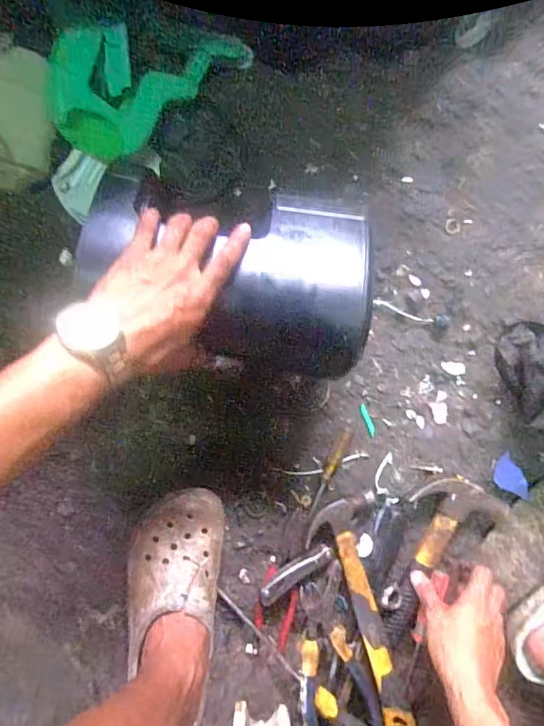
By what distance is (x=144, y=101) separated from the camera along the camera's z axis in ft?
1.497

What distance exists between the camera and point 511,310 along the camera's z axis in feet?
1.988

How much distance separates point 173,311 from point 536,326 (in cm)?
41.9

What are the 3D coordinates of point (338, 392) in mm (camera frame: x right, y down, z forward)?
(83, 37, 586)

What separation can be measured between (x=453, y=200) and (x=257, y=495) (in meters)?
0.451

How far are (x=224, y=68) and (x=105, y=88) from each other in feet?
0.538

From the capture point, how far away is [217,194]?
559mm

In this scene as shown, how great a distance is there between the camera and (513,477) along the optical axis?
599 mm

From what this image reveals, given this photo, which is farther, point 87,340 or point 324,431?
point 324,431

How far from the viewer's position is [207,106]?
0.533 m

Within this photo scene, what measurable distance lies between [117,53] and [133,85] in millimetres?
27

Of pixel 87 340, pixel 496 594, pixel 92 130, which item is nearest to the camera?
pixel 87 340

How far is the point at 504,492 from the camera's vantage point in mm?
599

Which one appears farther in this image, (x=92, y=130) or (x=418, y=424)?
(x=418, y=424)

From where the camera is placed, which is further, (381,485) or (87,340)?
(381,485)

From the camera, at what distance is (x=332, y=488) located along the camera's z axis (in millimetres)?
585

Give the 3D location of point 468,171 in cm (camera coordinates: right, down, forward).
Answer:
(25.0, -24.3, 59.5)

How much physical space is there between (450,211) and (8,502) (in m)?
0.649

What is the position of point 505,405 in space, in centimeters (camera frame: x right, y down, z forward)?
(30.5, 5.5, 61.1)

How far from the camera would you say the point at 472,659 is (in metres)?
0.463

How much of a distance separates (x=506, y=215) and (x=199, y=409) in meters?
0.463

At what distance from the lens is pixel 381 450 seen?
0.594 metres

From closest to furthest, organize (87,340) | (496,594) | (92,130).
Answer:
(87,340), (92,130), (496,594)
